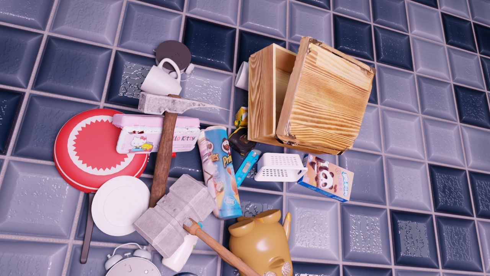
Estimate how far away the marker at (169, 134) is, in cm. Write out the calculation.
Edge pixels: (173, 113), (165, 161)
True size parallel to the image plane ~ 12.6 cm
Apparent size = sqrt((173 - 165)**2 + (161 - 113)**2) = 49 px
Focal length ~ 350 px
Depth = focal length * true size / apparent size = 350 * 12.6 / 49 = 90.0 cm
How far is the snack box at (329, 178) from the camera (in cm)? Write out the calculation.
Edge pixels: (302, 163), (352, 184)
True size parallel to the image plane ~ 15.1 cm
Apparent size = sqrt((352 - 302)**2 + (184 - 163)**2) = 54 px
Depth = focal length * true size / apparent size = 350 * 15.1 / 54 = 97.9 cm
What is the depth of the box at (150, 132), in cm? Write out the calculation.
Edge pixels: (112, 123), (199, 123)
True size parallel to the image plane ~ 20.6 cm
Apparent size = 199 - 112 = 87 px
Depth = focal length * true size / apparent size = 350 * 20.6 / 87 = 82.9 cm
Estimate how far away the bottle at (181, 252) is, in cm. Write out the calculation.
Edge pixels: (194, 235), (168, 268)
True size parallel to the image plane ~ 9.7 cm
Apparent size = sqrt((194 - 168)**2 + (268 - 235)**2) = 42 px
Depth = focal length * true size / apparent size = 350 * 9.7 / 42 = 80.8 cm
